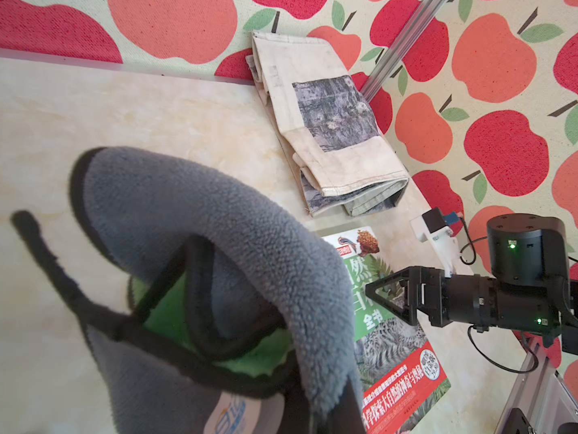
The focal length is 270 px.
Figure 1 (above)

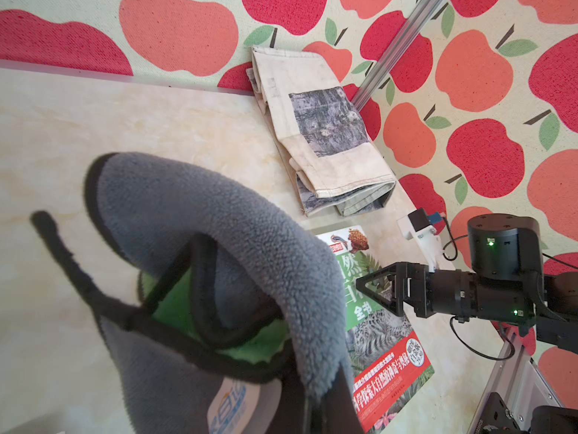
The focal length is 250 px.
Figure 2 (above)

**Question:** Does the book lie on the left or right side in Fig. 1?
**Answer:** right

